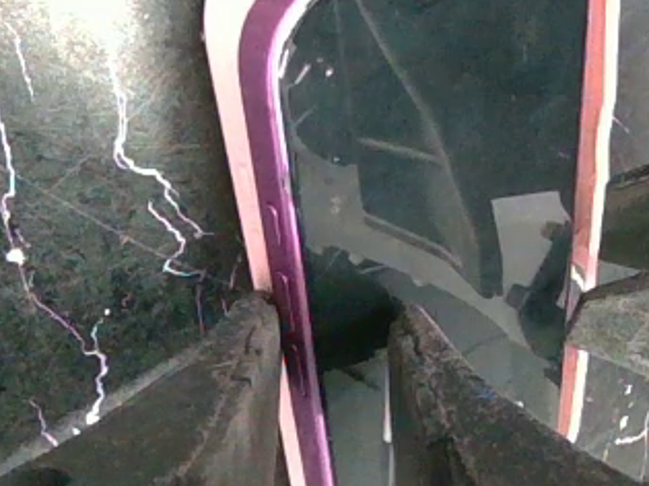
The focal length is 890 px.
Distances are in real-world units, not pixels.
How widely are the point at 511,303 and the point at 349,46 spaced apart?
73 millimetres

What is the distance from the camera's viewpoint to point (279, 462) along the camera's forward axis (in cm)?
17.4

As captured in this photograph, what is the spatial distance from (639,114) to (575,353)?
0.183 feet

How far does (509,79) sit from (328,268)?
4.3cm

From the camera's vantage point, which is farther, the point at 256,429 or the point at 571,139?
the point at 571,139

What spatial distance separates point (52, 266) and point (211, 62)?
0.122 feet

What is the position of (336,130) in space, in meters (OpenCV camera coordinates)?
(0.002, -0.016, 0.123)

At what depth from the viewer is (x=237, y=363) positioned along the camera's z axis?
4.36 inches

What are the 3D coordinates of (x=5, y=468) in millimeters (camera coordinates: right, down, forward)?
(-49, 35, 140)

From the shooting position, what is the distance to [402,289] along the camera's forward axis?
148 millimetres

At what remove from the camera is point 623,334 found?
0.548ft

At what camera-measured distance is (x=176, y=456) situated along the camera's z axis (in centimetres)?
8.3

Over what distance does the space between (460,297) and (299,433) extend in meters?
0.037

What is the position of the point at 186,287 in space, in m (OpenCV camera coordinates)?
(-0.022, 0.007, 0.145)

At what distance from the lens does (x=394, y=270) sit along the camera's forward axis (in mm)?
144

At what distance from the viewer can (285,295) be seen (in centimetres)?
13.6

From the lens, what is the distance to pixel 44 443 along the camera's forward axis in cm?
14.3

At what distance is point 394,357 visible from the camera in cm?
13.0

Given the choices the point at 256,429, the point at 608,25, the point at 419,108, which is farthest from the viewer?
the point at 608,25

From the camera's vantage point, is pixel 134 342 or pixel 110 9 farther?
pixel 134 342

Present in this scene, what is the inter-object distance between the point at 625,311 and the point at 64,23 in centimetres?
11.0

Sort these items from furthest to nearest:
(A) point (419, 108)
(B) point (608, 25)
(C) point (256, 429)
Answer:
(B) point (608, 25) → (A) point (419, 108) → (C) point (256, 429)

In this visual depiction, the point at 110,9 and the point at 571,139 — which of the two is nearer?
the point at 110,9
